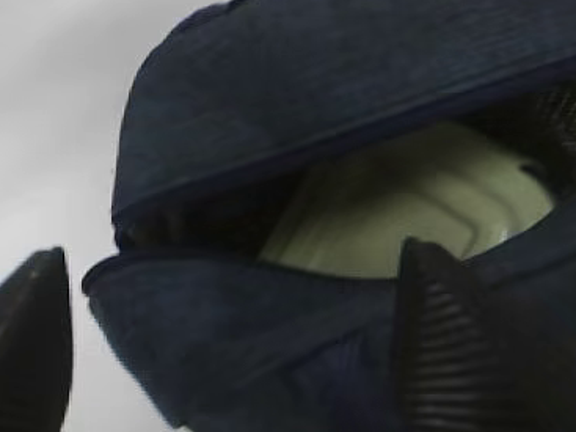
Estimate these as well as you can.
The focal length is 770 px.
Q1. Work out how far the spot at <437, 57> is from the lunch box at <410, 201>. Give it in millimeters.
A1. 81 mm

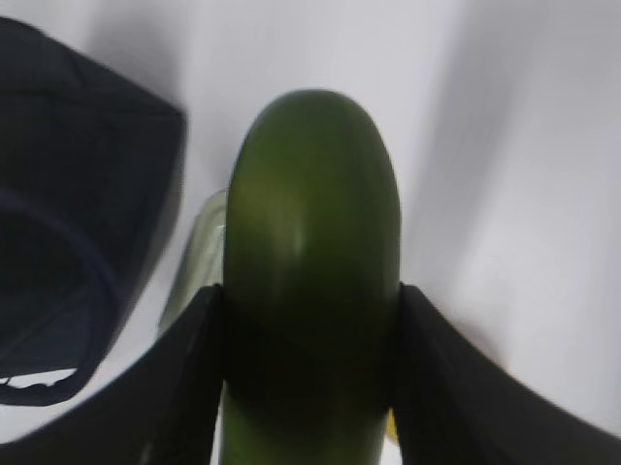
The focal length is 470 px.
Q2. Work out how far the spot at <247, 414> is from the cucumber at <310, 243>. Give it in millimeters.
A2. 42 mm

